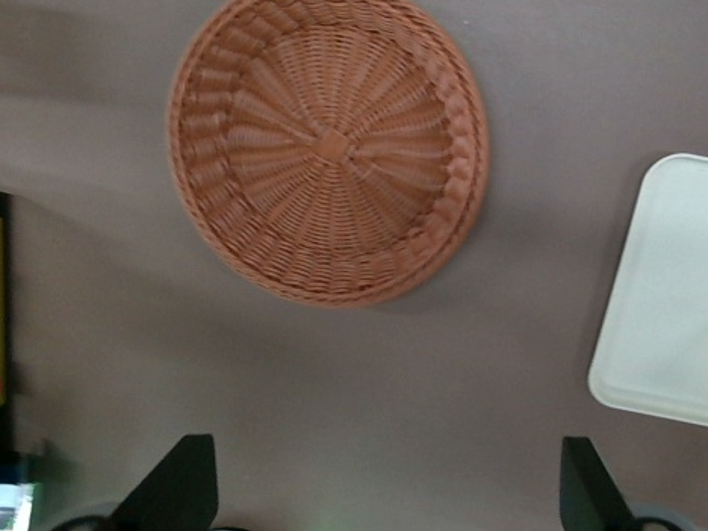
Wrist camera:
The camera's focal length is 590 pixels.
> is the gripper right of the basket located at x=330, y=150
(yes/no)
Yes
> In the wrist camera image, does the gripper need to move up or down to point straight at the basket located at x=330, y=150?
Up
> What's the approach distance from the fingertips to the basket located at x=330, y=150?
Roughly 41.7 cm
